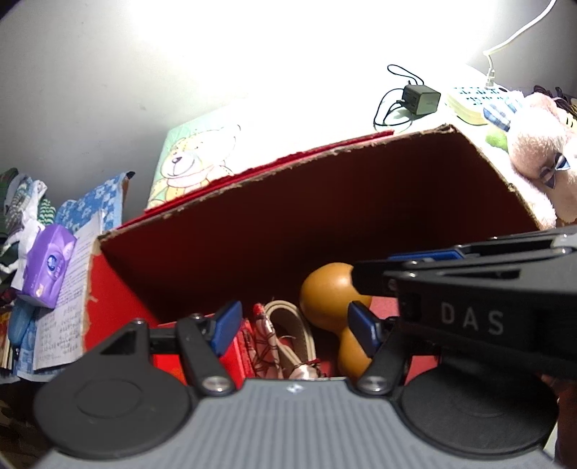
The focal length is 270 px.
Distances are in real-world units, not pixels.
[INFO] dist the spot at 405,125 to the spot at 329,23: 0.276 meters
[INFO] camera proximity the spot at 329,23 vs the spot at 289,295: the spot at 289,295
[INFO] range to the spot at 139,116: 0.463 meters
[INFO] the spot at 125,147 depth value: 0.506 meters
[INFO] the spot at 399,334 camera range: 0.086 meters
